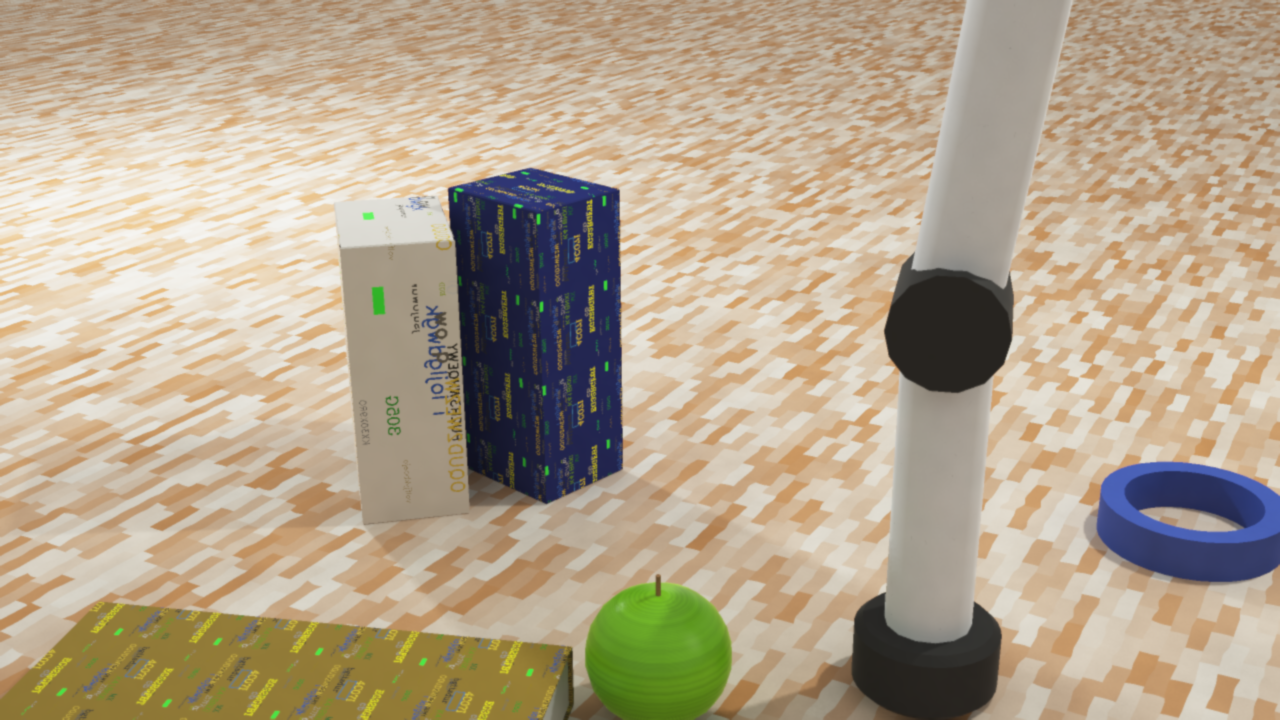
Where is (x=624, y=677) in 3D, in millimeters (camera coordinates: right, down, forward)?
(-7, 141, 653)

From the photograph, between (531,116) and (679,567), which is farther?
(531,116)

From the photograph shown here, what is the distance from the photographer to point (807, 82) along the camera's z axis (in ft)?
6.970

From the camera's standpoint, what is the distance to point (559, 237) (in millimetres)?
843

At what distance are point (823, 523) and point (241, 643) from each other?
1.134ft

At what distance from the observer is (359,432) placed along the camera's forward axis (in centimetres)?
84.8

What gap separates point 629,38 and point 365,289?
69.14 inches

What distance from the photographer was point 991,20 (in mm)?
580

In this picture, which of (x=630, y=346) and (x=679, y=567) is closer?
(x=679, y=567)

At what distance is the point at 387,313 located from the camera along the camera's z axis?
0.826 metres

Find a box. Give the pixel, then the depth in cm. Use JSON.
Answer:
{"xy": [540, 329], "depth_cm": 85.1}

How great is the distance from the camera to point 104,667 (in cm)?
67.4

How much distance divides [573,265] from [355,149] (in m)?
0.969

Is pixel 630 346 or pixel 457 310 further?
pixel 630 346

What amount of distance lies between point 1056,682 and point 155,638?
0.432 meters

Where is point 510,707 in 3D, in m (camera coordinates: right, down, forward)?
(-0.056, 0.152, 0.643)

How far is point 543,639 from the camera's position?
0.753 metres

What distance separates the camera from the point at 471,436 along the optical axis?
927 millimetres
